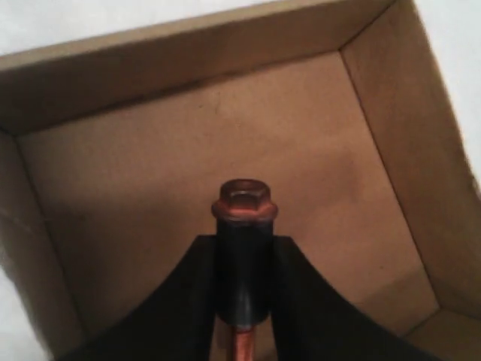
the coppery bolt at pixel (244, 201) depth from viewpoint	10.5 centimeters
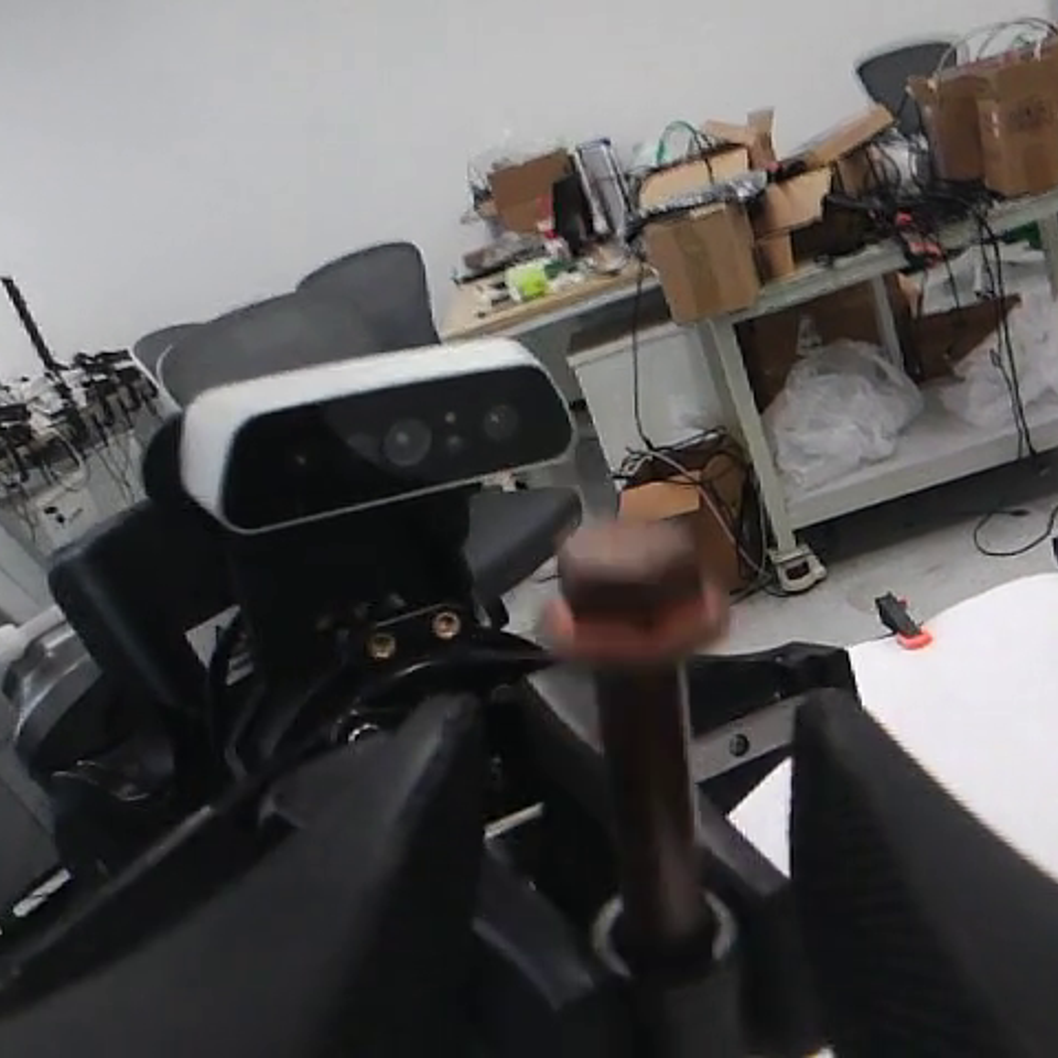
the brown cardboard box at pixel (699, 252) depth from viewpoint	207.7 centimeters
